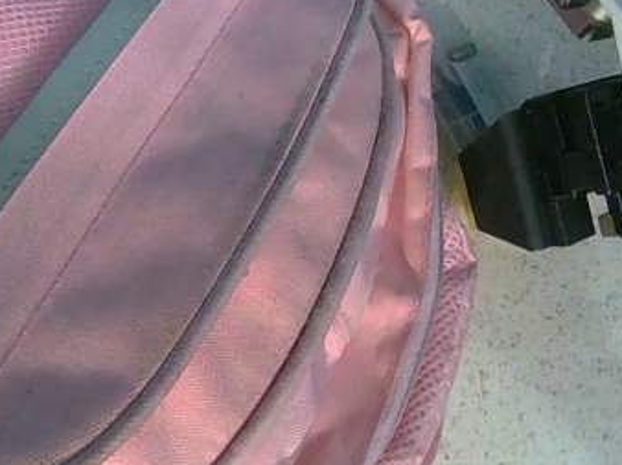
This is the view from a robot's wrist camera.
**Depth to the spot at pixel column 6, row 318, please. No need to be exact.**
15 centimeters.

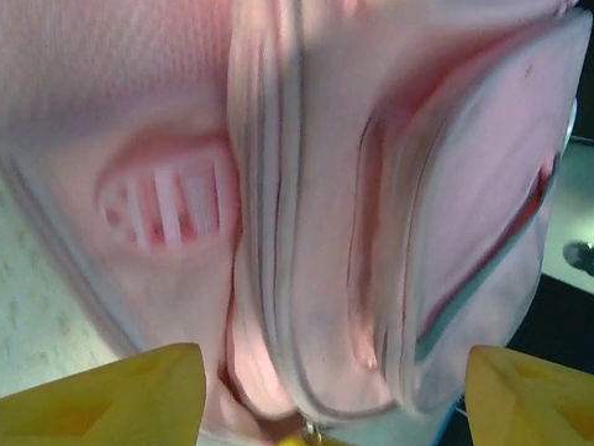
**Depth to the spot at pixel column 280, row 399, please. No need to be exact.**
20 centimeters.

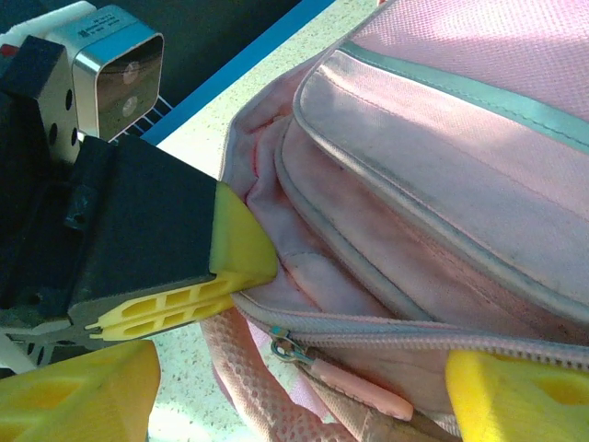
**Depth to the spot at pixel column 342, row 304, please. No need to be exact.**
14 centimeters.

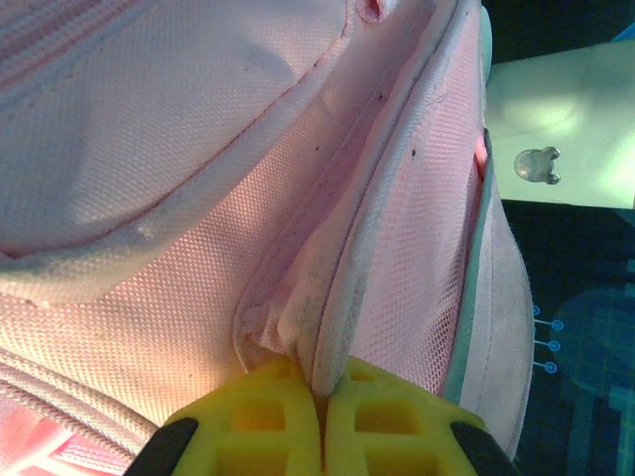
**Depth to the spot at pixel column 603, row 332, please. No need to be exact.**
63 centimeters.

